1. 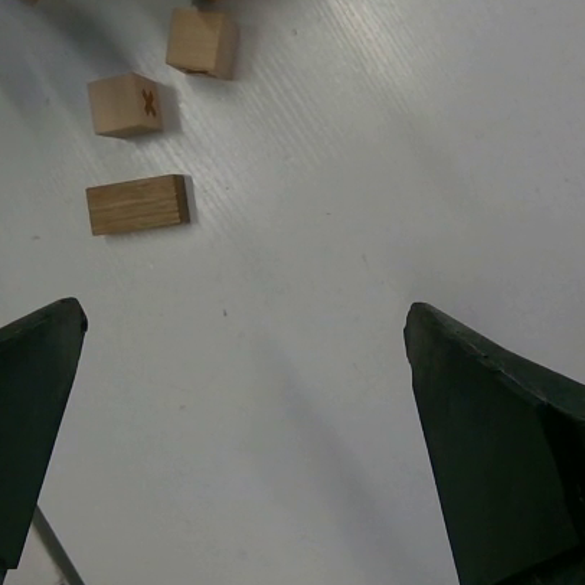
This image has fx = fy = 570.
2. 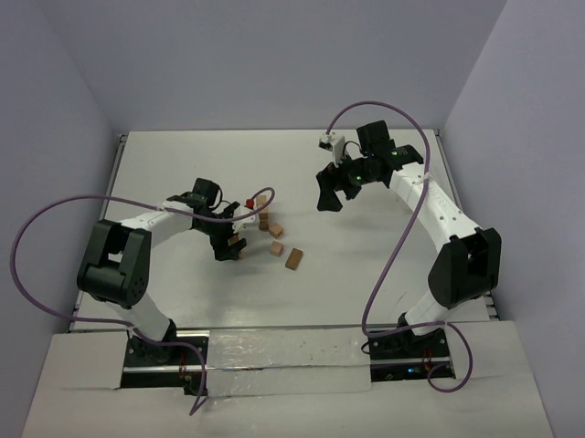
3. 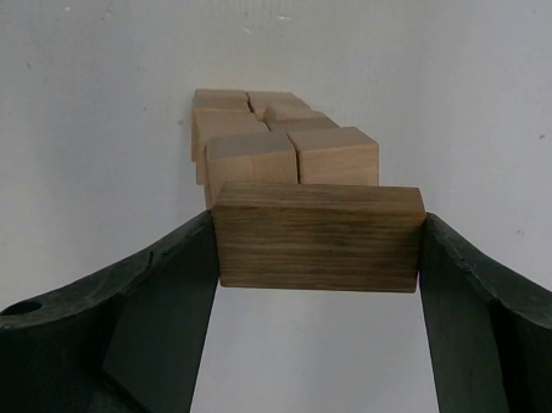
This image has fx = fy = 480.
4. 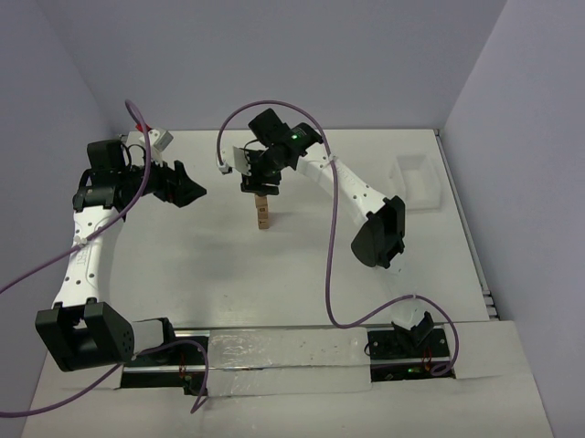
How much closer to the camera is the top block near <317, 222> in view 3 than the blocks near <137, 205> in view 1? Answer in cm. 20.4 cm
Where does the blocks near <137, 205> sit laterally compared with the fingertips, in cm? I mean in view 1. 7.0 cm to the left
